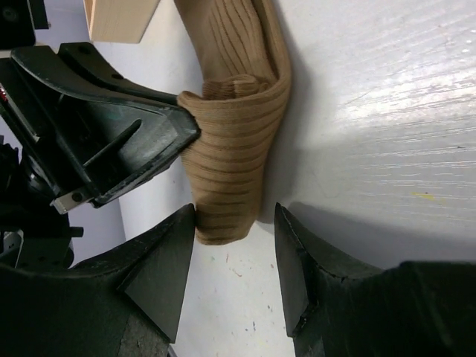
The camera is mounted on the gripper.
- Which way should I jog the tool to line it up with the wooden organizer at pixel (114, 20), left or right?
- The answer is left.
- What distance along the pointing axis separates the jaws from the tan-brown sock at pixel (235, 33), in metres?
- Roughly 0.074 metres ahead of the tips.
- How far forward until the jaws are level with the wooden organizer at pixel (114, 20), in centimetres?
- Something like 22.9 centimetres.
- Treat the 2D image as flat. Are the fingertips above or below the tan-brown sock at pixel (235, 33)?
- The fingertips appear below the tan-brown sock at pixel (235, 33) in the 2D image.
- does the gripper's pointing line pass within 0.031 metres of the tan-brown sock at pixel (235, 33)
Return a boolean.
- False
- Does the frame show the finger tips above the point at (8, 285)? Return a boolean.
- True.
